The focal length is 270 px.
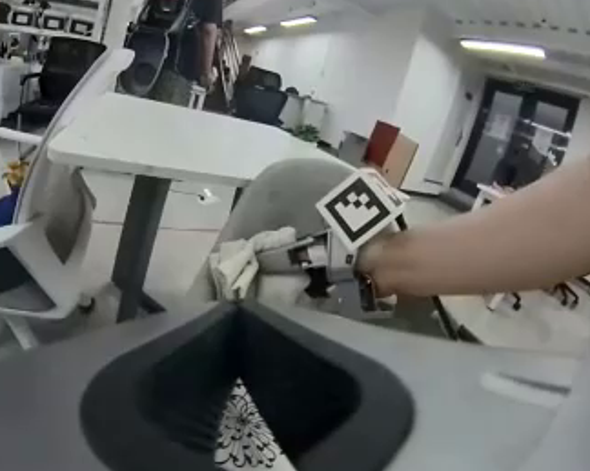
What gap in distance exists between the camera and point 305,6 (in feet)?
13.32

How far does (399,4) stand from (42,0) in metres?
4.73

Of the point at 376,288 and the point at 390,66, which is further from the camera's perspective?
the point at 390,66

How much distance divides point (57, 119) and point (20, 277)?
1.092 feet

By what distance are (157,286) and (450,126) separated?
202.44 inches

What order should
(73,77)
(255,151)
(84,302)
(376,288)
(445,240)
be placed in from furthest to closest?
(73,77) → (84,302) → (255,151) → (376,288) → (445,240)

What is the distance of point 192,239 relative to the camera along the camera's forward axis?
151.3 centimetres

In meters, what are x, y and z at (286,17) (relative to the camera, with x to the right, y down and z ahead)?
(0.044, -4.379, 4.478)

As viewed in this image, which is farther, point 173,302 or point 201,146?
point 173,302

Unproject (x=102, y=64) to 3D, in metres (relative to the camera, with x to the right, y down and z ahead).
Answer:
(-0.259, -0.230, 0.264)

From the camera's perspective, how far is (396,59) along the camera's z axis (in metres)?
3.42

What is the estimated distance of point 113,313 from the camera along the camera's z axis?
88.2cm

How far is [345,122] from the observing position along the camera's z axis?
4.29 m

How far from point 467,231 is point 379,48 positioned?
4508 millimetres

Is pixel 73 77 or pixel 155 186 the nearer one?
pixel 155 186

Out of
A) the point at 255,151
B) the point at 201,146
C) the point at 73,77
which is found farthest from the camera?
the point at 73,77

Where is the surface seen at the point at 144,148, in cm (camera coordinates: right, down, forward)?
(-21.6, -12.2, 34.1)

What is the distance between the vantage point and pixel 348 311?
1.092 ft

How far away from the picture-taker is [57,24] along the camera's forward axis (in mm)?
1489

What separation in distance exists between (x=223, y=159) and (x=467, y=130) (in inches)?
229.80

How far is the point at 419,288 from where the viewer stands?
30.5 centimetres

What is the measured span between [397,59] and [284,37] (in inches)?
127.41

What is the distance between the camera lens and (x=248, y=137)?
0.69m
